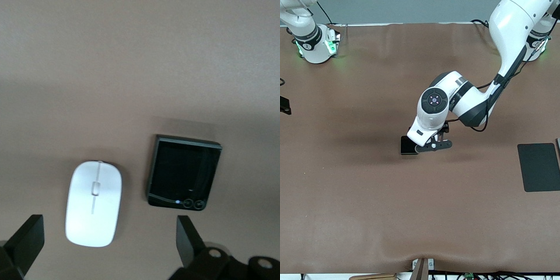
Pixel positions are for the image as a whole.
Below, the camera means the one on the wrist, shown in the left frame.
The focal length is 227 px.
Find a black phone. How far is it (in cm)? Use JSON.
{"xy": [183, 172], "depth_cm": 25.0}
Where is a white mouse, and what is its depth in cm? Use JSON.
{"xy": [94, 203], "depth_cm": 24.7}
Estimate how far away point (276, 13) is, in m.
0.222
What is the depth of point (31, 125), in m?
0.247
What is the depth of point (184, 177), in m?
0.252
